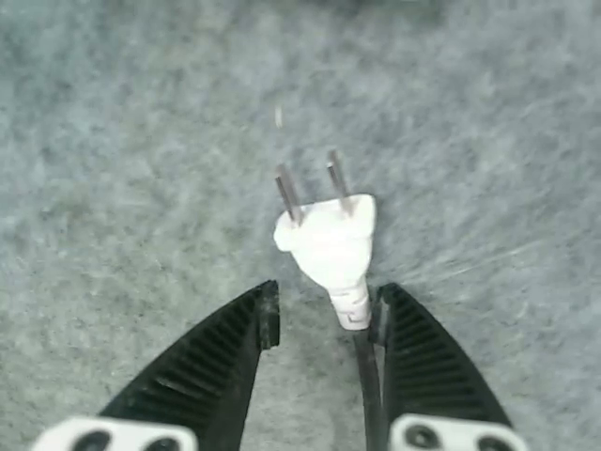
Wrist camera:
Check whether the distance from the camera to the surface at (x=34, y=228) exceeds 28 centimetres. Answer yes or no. No.
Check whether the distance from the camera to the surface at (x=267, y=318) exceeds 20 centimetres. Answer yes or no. No.
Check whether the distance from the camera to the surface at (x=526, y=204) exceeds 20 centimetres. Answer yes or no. No.
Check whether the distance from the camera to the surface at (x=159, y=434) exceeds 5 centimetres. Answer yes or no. Yes.
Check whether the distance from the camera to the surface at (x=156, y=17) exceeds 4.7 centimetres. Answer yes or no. Yes.
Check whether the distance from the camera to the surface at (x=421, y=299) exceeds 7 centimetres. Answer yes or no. Yes.
